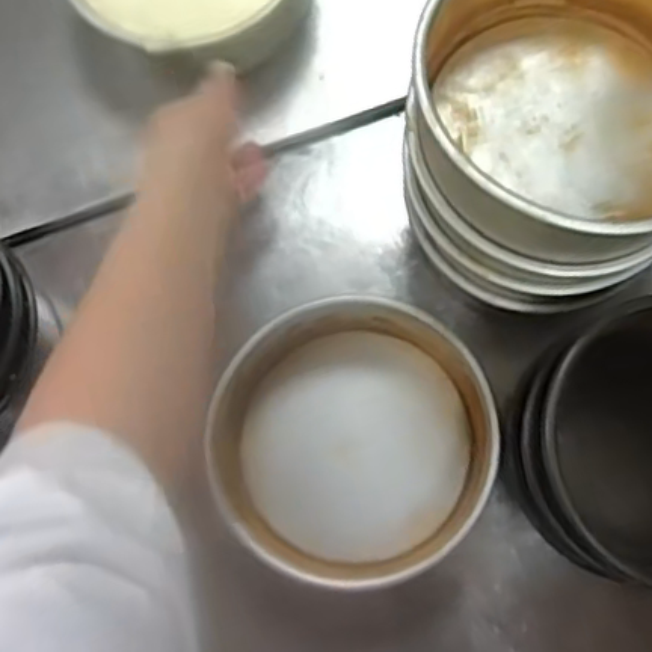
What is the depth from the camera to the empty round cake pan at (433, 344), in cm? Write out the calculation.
Opposite edges: (351, 294), (351, 591)
Physical span parallel to the image plane: about 20.8 cm
Apparent span = 591 - 294 = 297 px
Focal length: about 850 px
Distance from the camera = focal length * physical span / apparent span = 850 * 20.8 / 297 = 59.5 cm
